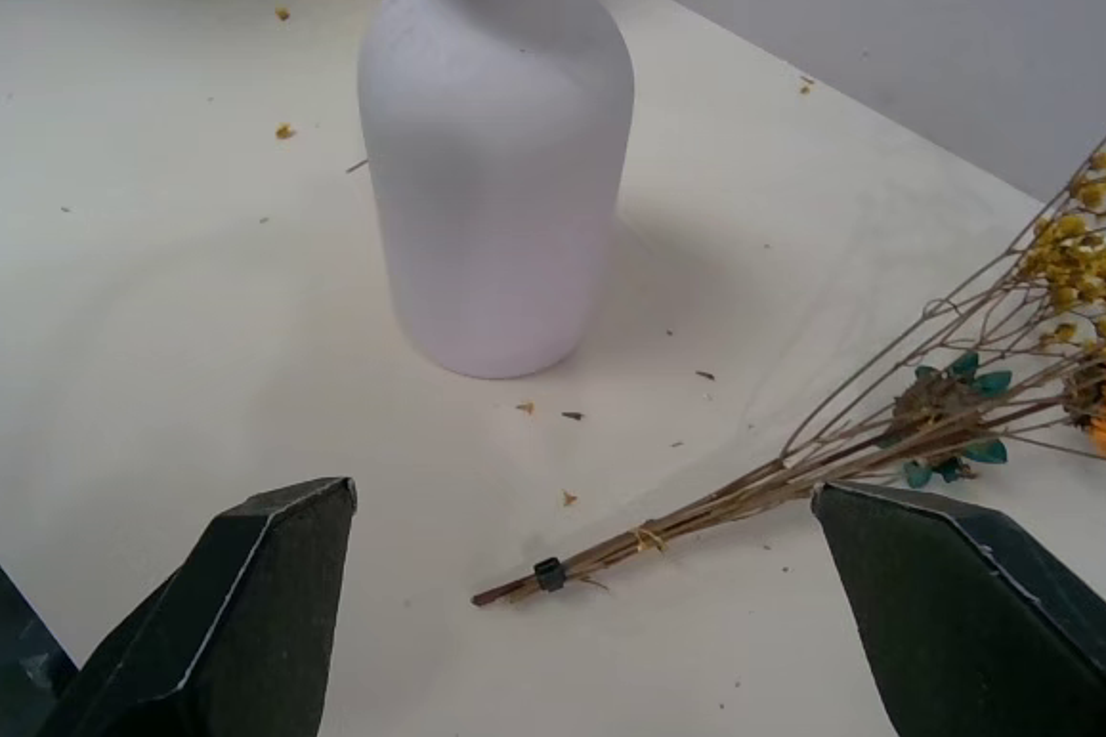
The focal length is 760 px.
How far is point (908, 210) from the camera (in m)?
0.341
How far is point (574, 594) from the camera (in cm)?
23.4
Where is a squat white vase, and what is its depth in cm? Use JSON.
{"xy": [493, 83], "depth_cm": 18.0}
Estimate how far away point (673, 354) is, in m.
0.285
